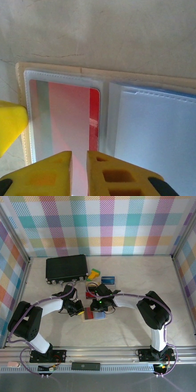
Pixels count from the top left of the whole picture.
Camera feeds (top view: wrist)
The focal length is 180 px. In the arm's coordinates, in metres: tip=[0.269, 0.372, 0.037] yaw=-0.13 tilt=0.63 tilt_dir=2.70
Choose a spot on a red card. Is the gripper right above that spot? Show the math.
Red card: pixel (69, 116)
Going straight down, the gripper lands at: (96, 144)
Gap right in the picture ≈ -0.021 m
Gap up in the picture ≈ 0.013 m
Picture right, in the arm's axes = (cos(yaw), sin(yaw)) = (cos(-0.13), sin(-0.13)) = (0.992, -0.130)
Picture up, in the arm's axes = (-sin(yaw), cos(yaw)) = (0.130, 0.992)
Move = gap right × picture right + gap up × picture up = -0.021 × (0.992, -0.130) + 0.013 × (0.130, 0.992) = (-0.019, 0.016) m
Goal = tip + move = (0.269, 0.372) + (-0.019, 0.016) = (0.250, 0.388) m
Distance to move = √((-0.019)² + 0.016²) = 0.025 m
Lined up (within 0.02 m)? 0.025 ≥ 0.02, so no
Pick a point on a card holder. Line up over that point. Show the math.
Card holder: pixel (136, 79)
Going straight down, the gripper lands at: (96, 144)
Gap right in the picture ≈ 0.021 m
Gap up in the picture ≈ 0.043 m
Picture right, in the arm's axes = (cos(yaw), sin(yaw)) = (cos(-0.13), sin(-0.13)) = (0.992, -0.130)
Picture up, in the arm's axes = (-sin(yaw), cos(yaw)) = (0.130, 0.992)
Move = gap right × picture right + gap up × picture up = 0.021 × (0.992, -0.130) + 0.043 × (0.130, 0.992) = (0.026, 0.040) m
Goal = tip + move = (0.269, 0.372) + (0.026, 0.040) = (0.295, 0.412) m
Distance to move = √(0.026² + 0.040²) = 0.048 m
Lined up already (within 0.02 m)? 0.048 ≥ 0.02, so no
